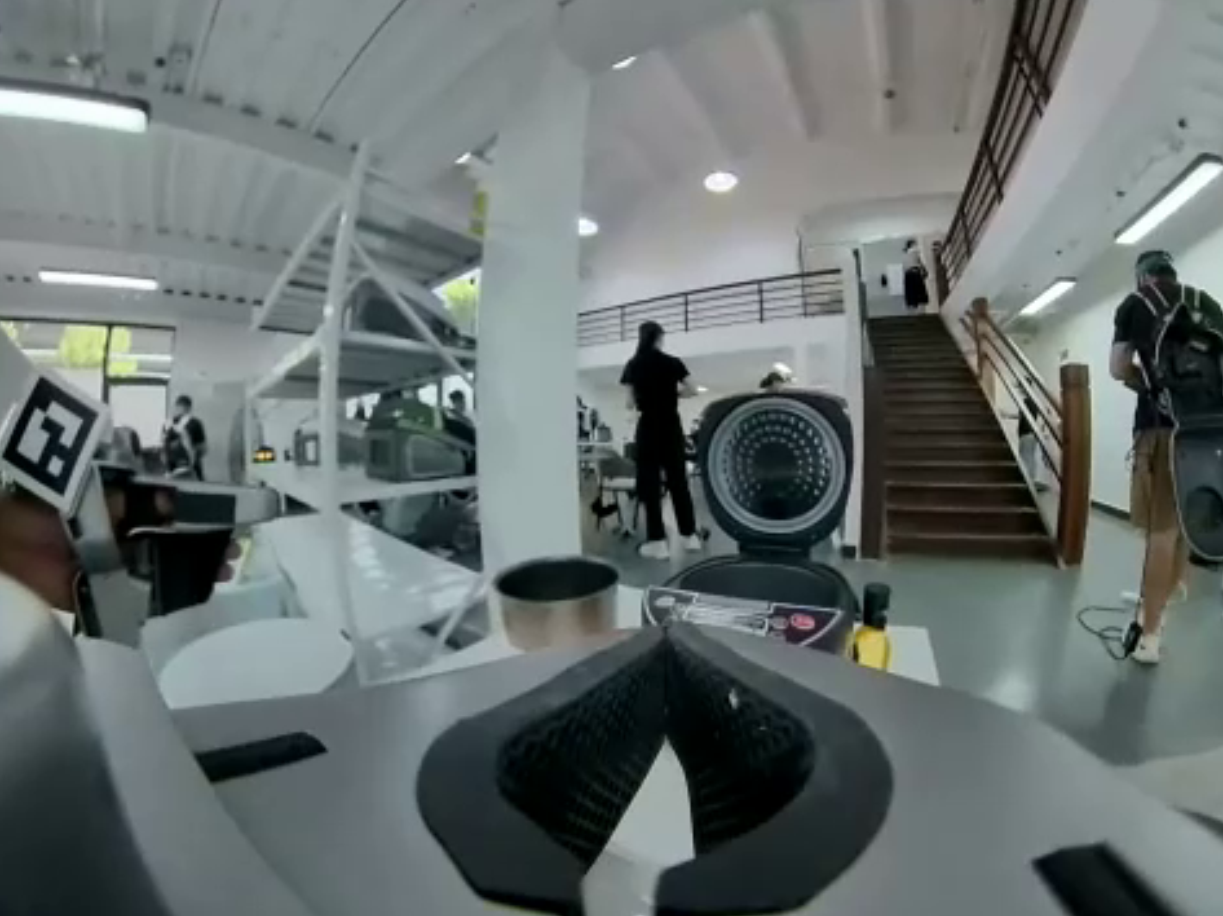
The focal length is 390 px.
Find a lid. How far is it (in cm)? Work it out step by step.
Position in the image: (771, 451)
Edges: (775, 392), (775, 549)
Size in the image = 549 − 392 = 157 px
True size ≈ 26.8 cm
Distance from the camera = focal length × true size ÷ size in the image = 390 × 26.8 ÷ 157 = 66.6 cm
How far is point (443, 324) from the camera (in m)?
1.173
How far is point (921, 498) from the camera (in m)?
2.681
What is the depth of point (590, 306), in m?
7.435
